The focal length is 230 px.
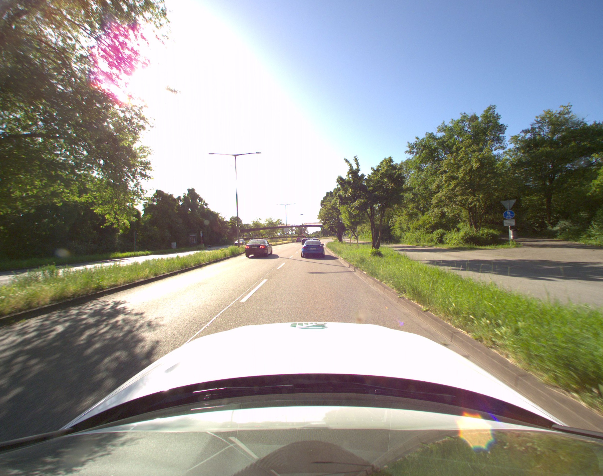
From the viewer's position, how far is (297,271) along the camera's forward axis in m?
10.6

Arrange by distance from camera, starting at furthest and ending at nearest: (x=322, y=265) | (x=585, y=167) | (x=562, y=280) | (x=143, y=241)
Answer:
(x=143, y=241) > (x=585, y=167) > (x=322, y=265) > (x=562, y=280)

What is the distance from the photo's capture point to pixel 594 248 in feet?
40.8

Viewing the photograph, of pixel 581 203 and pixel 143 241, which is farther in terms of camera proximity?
pixel 143 241

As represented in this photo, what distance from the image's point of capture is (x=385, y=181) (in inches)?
467

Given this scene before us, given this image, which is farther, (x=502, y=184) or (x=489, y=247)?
(x=502, y=184)

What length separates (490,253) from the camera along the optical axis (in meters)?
13.0

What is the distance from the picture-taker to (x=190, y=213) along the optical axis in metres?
53.0

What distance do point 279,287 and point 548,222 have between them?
101 ft

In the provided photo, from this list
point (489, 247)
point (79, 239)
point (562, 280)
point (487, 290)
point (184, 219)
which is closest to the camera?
point (487, 290)

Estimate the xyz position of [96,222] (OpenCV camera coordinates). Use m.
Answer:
(-28.16, -1.90, 30.41)

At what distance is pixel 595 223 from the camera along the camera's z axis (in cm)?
1596

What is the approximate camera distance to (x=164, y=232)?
42333 mm

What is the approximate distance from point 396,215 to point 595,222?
22.0 meters

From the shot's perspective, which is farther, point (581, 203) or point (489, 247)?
point (581, 203)

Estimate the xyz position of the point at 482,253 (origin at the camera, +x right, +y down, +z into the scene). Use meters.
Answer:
(10.46, 0.98, 13.33)

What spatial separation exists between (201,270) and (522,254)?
53.5 feet

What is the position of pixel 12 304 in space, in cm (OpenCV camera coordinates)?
(-593, 136, 456)

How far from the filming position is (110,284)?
22.4 feet

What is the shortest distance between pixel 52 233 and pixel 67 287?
2590cm

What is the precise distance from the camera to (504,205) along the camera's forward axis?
30.2 m

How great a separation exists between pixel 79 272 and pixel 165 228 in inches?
1522

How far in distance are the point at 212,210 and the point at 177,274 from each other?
5416cm
